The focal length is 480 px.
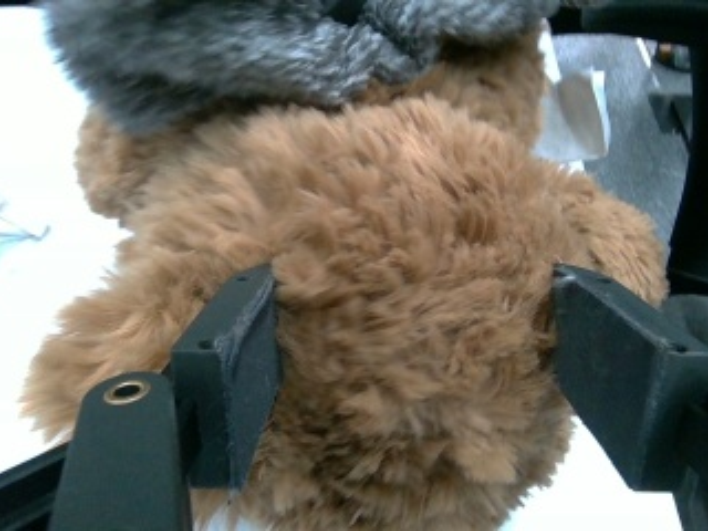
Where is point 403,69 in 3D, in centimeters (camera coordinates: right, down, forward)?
(1.4, -5.4, 13.1)

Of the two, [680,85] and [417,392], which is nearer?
[417,392]

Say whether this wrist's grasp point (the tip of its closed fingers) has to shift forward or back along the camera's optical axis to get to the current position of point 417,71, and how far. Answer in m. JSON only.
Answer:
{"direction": "forward", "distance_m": 0.020}

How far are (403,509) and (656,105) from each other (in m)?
1.50

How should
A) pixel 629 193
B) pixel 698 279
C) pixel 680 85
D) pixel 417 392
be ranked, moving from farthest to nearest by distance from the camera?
pixel 680 85 > pixel 629 193 > pixel 698 279 > pixel 417 392

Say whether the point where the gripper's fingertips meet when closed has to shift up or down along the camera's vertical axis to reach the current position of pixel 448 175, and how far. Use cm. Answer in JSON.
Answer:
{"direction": "up", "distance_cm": 2.5}

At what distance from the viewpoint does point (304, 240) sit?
0.307 feet

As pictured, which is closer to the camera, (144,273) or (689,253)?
(144,273)

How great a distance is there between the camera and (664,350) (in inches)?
2.50

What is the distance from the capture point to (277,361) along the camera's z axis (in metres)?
0.09

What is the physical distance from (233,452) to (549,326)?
2.40 inches

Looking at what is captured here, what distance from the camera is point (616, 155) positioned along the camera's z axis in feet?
3.82

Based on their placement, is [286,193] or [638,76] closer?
[286,193]

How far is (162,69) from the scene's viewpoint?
123 millimetres

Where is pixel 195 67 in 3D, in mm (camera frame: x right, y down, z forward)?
(-39, -50, 121)

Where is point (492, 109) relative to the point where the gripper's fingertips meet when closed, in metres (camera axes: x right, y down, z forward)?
(0.025, -0.052, 0.023)

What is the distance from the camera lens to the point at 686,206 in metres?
0.40

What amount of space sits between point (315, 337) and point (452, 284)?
0.03m

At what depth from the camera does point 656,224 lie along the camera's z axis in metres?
1.02

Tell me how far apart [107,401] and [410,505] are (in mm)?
55

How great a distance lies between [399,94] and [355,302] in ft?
0.23

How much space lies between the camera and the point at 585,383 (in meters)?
0.08

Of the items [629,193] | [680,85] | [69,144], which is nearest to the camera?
[69,144]

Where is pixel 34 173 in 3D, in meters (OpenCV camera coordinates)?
(-0.191, -0.055, 0.294)

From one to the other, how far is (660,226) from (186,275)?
1.16m

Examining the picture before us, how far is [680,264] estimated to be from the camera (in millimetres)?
433

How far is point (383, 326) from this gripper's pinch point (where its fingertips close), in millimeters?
27
